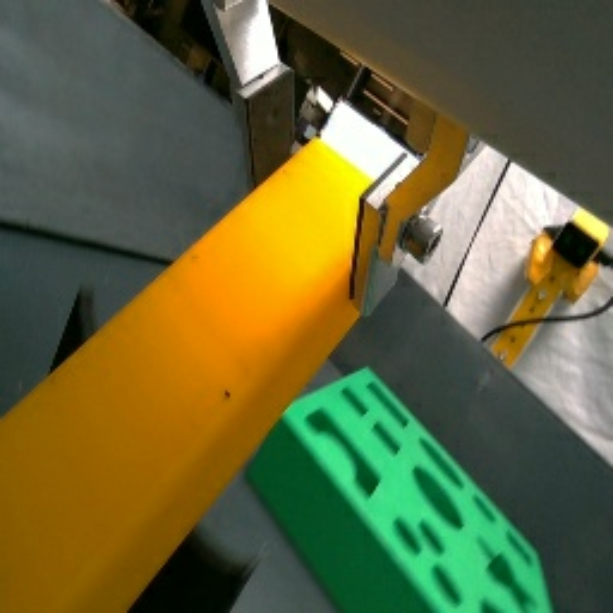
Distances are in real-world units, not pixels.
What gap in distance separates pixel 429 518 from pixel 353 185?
23.3cm

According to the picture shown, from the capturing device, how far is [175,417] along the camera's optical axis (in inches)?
3.81

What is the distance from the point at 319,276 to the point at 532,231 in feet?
1.87

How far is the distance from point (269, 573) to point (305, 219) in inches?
7.04

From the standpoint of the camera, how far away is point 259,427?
0.12m

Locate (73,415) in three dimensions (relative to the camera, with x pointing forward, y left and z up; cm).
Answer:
(9.6, 5.9, -2.1)

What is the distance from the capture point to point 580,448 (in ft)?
1.45

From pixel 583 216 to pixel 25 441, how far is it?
0.58m

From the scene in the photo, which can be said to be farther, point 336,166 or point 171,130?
point 171,130

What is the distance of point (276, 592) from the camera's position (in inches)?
8.78

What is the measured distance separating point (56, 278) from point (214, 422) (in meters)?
0.26

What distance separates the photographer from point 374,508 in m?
0.25

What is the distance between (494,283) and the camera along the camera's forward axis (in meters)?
0.58

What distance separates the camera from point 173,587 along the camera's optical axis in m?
0.13

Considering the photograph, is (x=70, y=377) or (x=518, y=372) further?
(x=518, y=372)

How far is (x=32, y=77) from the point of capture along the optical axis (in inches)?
12.62

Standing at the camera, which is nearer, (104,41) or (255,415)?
(255,415)

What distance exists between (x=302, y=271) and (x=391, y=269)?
2.7cm

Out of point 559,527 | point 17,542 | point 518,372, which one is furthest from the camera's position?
point 518,372

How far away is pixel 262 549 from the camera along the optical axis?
0.781 ft

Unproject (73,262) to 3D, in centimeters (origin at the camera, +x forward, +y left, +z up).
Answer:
(32.3, 19.8, 2.9)

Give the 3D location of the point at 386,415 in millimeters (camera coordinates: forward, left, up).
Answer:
(391, -91, -86)

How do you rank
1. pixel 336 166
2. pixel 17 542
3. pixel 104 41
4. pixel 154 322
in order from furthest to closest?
pixel 104 41 → pixel 336 166 → pixel 154 322 → pixel 17 542
